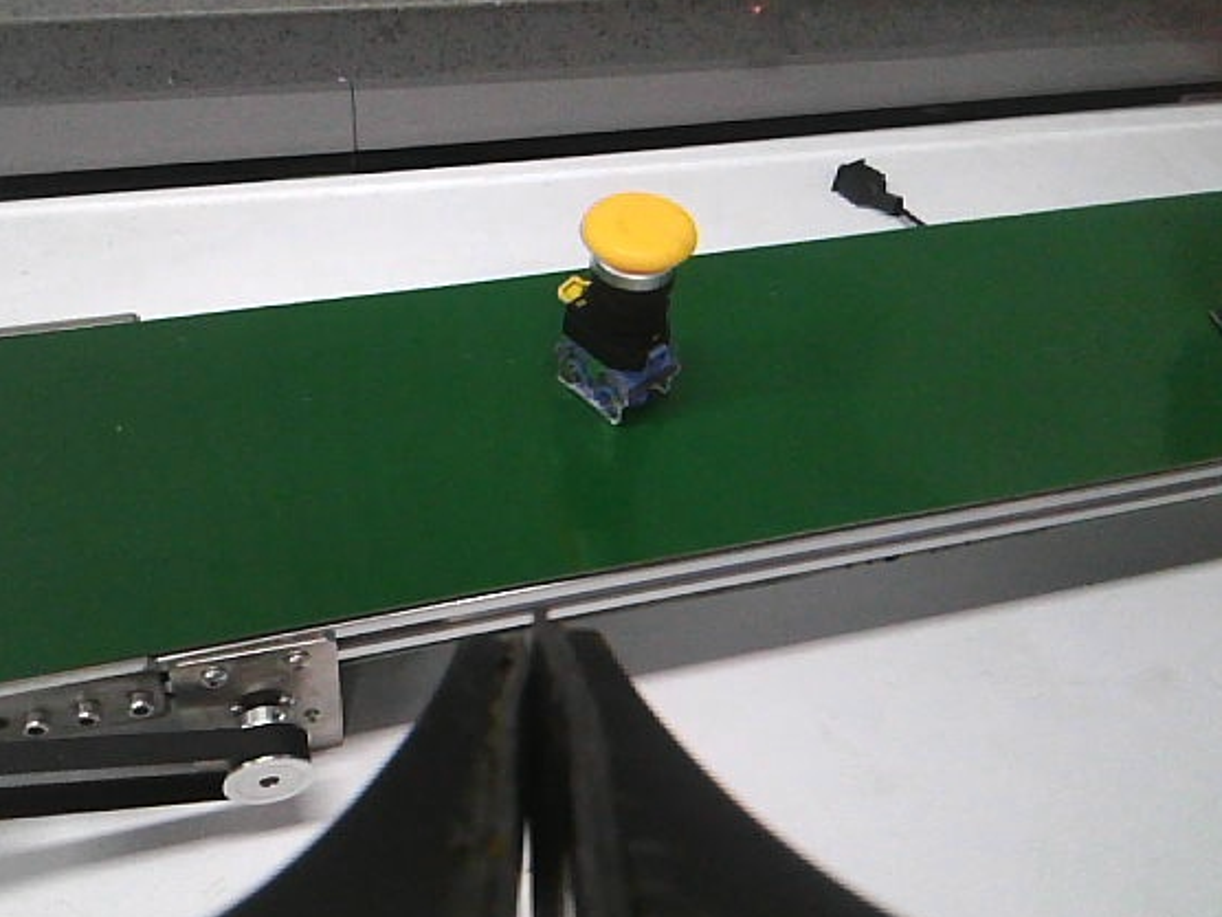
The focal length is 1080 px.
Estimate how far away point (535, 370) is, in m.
0.404
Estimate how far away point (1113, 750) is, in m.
0.389
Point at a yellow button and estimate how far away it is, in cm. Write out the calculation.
Position in the image: (634, 231)
Edges: (583, 234), (695, 234)
Apparent size = 695 - 583 = 112 px
Physical size ~ 3.5 cm
Distance = focal length * physical size / apparent size = 1080 * 3.5 / 112 = 33.8 cm
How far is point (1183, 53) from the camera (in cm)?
67.5
